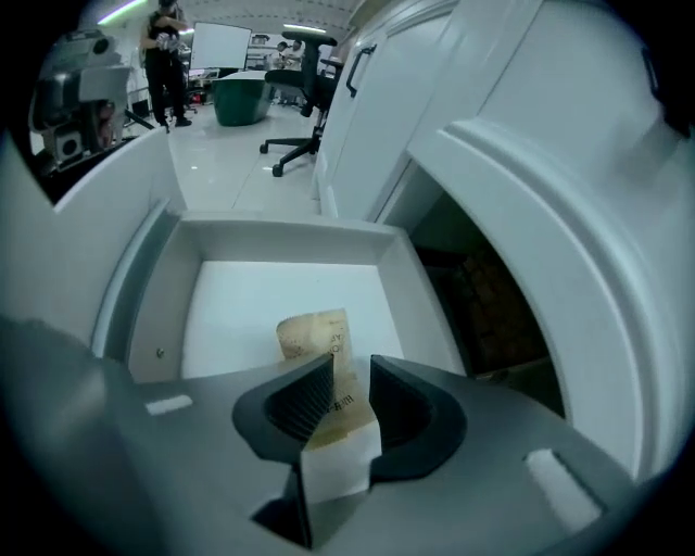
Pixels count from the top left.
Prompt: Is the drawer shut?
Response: No, it's open.

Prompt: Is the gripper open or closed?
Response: Partly open, around the packet.

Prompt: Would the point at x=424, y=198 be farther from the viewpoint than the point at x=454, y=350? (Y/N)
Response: Y

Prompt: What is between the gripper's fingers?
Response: A tan and white paper packet with dark printing is between the fingers.

